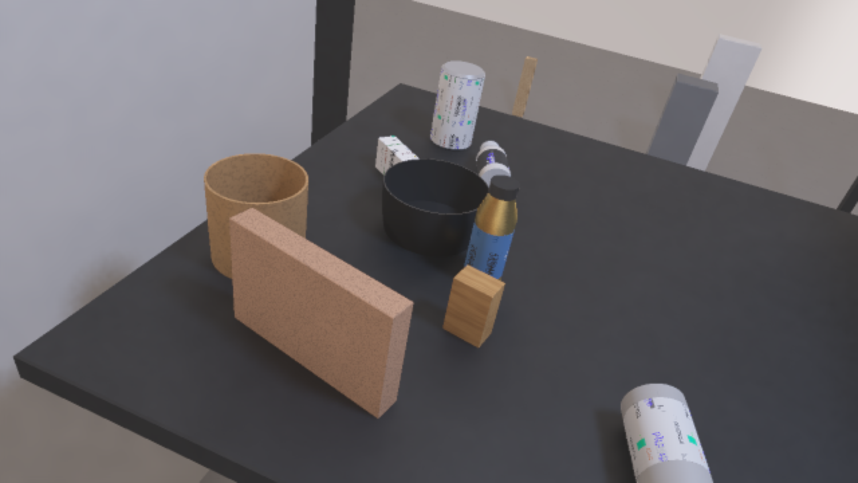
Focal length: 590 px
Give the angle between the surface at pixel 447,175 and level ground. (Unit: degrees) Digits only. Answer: 87
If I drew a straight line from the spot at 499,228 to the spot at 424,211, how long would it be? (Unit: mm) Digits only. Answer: 92
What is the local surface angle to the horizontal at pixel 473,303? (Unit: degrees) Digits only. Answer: 90
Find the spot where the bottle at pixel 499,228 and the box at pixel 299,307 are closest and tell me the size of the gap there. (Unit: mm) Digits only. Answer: 180
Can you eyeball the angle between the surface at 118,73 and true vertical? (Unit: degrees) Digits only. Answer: 0
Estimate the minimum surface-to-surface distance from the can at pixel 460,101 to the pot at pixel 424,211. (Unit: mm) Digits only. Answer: 160
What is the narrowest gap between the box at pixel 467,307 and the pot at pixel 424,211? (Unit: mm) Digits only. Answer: 92
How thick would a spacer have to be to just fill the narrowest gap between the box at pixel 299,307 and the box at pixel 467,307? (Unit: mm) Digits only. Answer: 104
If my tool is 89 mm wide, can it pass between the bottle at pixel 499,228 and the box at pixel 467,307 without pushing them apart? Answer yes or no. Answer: No.
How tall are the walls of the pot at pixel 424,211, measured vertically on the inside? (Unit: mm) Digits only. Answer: 58
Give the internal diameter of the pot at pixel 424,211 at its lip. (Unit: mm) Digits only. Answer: 125
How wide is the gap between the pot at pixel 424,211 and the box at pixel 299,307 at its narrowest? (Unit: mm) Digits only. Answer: 177
